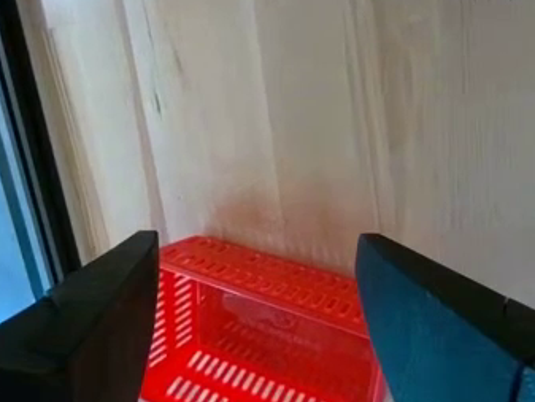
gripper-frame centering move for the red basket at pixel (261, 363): right by 2 centimeters, down by 19 centimeters
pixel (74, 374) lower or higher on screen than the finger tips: lower
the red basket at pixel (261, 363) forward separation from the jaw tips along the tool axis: 18 centimeters
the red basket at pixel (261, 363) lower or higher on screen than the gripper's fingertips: lower
